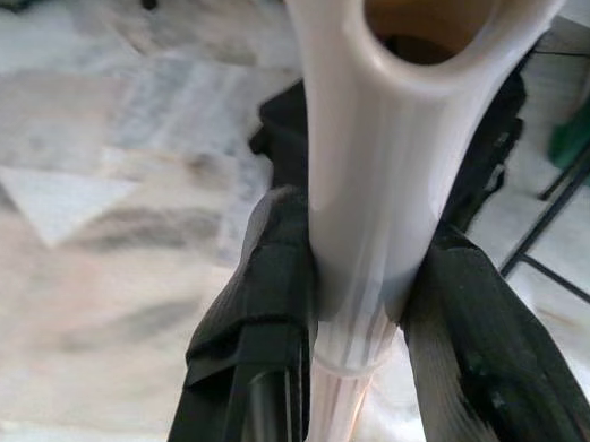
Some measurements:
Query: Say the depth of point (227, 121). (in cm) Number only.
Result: 107
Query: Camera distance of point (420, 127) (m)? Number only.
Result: 0.06
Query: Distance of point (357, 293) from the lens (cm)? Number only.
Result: 8
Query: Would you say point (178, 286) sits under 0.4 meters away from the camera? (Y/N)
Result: N
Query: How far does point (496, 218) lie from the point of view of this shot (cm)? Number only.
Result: 97
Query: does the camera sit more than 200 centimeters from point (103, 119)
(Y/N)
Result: N
